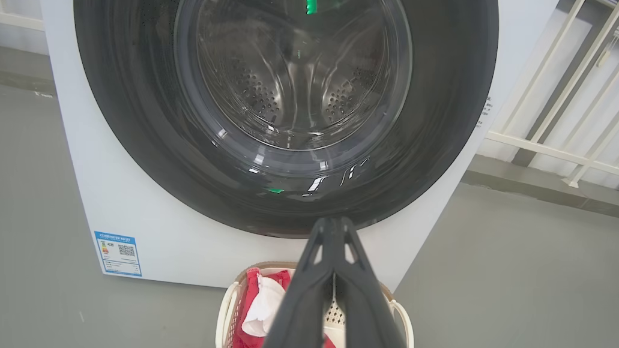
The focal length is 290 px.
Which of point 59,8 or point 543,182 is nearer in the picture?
point 59,8

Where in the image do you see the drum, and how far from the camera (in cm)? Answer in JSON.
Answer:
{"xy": [299, 82], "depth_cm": 44.8}

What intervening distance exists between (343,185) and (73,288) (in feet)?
1.890

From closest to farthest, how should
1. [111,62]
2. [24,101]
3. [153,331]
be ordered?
[111,62], [153,331], [24,101]

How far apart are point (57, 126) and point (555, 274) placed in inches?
71.79

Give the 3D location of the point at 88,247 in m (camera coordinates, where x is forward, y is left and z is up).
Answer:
(0.668, 0.494, -0.165)

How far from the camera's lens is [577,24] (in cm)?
126.3

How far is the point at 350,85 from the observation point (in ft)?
1.432

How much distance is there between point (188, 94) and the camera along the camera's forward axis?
43.3 cm

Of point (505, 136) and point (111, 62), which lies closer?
point (111, 62)

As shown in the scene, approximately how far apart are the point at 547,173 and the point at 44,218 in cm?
227.1

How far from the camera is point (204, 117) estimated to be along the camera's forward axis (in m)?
0.452

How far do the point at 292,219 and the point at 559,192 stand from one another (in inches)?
66.25

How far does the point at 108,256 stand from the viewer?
1.865ft

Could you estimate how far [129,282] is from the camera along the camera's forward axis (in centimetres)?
61.4

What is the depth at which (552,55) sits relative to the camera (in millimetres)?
1240

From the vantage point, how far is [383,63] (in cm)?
40.3

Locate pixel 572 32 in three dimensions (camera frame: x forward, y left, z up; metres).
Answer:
(1.280, -1.249, 0.685)
